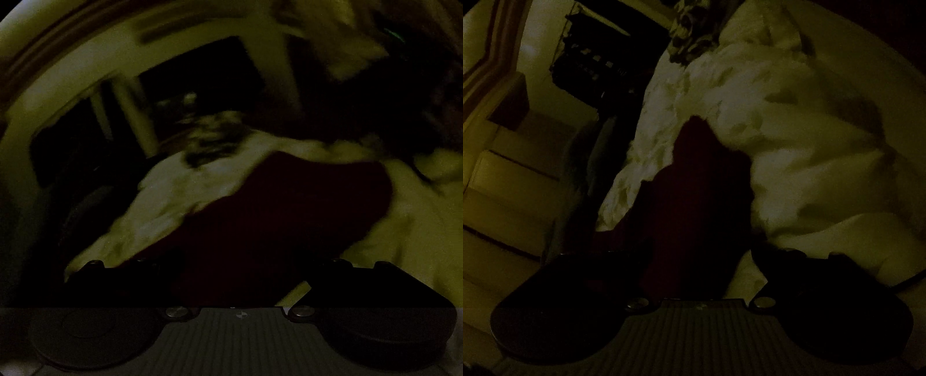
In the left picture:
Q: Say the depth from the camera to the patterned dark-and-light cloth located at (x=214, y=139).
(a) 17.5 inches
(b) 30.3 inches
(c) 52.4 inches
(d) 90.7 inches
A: b
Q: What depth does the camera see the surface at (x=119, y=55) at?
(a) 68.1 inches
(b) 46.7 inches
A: a
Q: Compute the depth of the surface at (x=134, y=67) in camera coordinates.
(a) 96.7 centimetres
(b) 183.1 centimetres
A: b
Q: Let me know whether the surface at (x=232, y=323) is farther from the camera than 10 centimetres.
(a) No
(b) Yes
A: a
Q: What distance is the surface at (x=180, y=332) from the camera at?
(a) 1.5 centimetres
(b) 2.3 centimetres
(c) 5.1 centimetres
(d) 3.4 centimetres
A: c
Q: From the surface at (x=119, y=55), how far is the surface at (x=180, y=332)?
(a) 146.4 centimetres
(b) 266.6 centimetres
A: b
